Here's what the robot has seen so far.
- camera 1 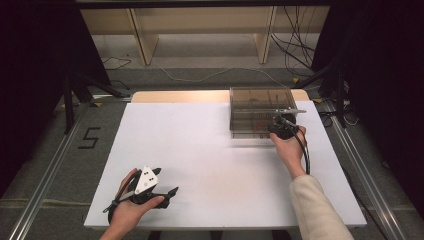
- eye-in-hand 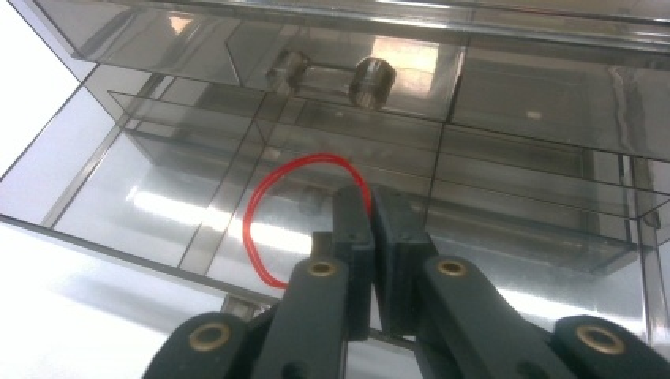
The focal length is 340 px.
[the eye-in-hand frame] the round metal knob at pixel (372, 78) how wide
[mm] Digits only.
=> 11
